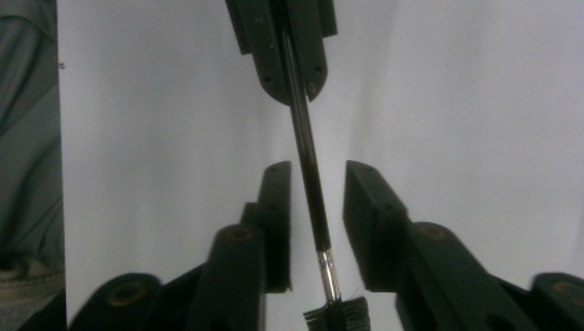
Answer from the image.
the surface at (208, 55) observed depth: 6 inches
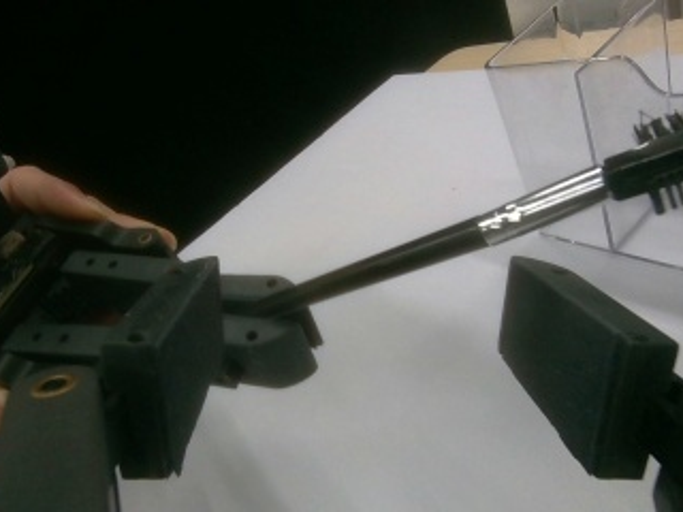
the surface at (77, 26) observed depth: 27 inches
